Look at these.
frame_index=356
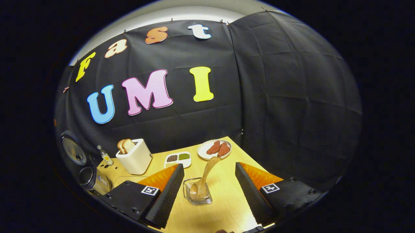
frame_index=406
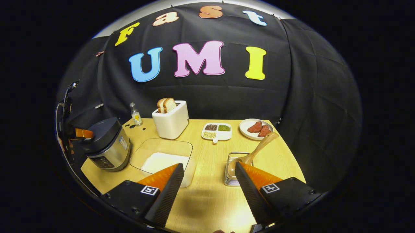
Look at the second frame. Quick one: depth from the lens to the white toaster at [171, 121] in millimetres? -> 467
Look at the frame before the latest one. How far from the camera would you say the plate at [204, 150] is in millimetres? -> 595
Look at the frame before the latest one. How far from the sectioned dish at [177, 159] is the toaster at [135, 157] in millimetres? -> 241
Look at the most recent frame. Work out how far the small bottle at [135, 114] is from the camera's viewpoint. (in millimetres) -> 593
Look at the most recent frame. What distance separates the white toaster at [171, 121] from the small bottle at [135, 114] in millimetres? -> 359
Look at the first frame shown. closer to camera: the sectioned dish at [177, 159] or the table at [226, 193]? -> table
